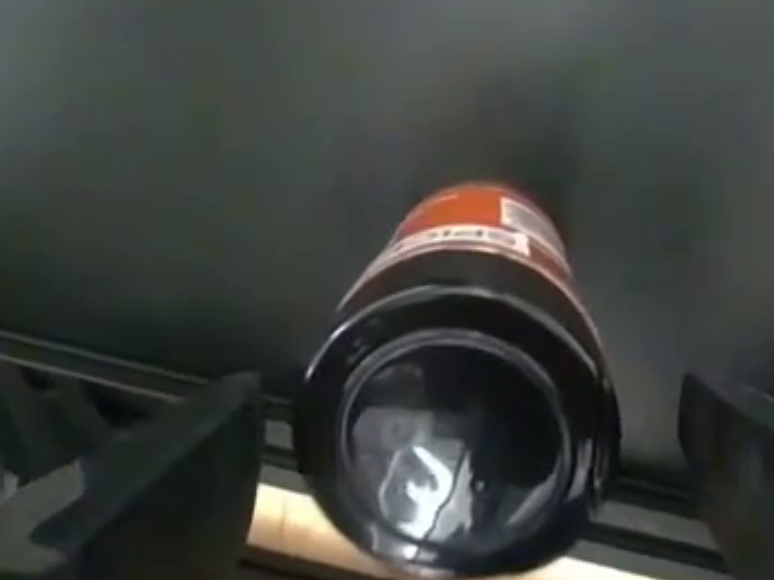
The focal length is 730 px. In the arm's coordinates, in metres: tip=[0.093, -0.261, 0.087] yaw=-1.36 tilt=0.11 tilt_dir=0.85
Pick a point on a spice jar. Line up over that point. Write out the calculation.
Spice jar: pixel (466, 259)
Going straight down, the gripper lands at: (476, 401)
Offset right in the picture: about -0.002 m
Offset up in the picture: about 0.022 m
Picture right, in the arm's axes = (cos(yaw), sin(yaw)) = (cos(-1.36), sin(-1.36)) = (0.209, -0.978)
Picture up, in the arm's axes = (-sin(yaw), cos(yaw)) = (0.978, 0.209)
Move = offset right * picture right + offset up * picture up = -0.002 * (0.209, -0.978) + 0.022 * (0.978, 0.209) = (0.021, 0.007) m
Target = tip + move = (0.093, -0.261) + (0.021, 0.007) = (0.114, -0.254) m
Distance to move = sqrt(0.021^2 + 0.007^2) = 0.022 m
Lined up before the move (within 0.02 m)? 0.022 >= 0.02, so no
